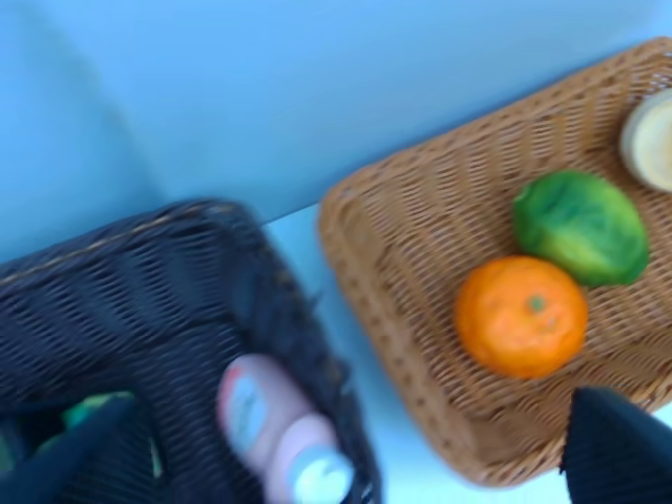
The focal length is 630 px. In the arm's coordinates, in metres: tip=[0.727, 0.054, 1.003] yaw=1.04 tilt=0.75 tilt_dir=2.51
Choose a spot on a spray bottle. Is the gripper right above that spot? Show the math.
Spray bottle: pixel (278, 431)
Where the gripper would land: (314, 452)
Error right in the image ≈ -0.016 m
Error up in the image ≈ 0.011 m
Image right, in the arm's axes = (cos(yaw), sin(yaw)) = (cos(1.04), sin(1.04)) = (0.506, 0.862)
Image up, in the arm's axes = (-sin(yaw), cos(yaw)) = (-0.862, 0.506)
Move = error right × image right + error up × image up = -0.016 × (0.506, 0.862) + 0.011 × (-0.862, 0.506) = (-0.018, -0.008) m
Target = tip + move = (0.727, 0.054) + (-0.018, -0.008) = (0.709, 0.046) m
Length of the move = √((-0.018)² + (-0.008)²) = 0.01970 m
Lined up (within 0.02 m)? 0.01970 < 0.02, so yes
